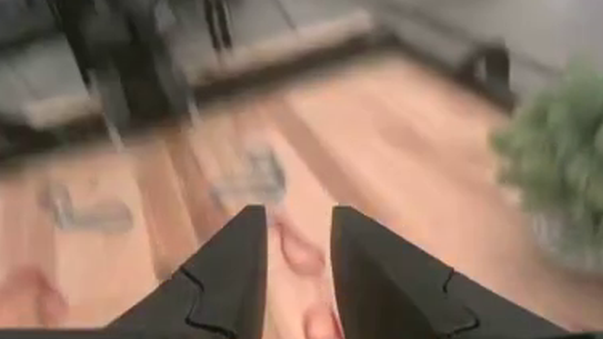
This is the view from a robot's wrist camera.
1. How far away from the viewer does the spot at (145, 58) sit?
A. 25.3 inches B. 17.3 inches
A
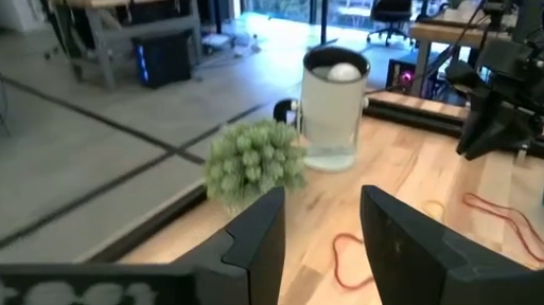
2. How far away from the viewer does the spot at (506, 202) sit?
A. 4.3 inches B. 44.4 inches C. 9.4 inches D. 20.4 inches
D
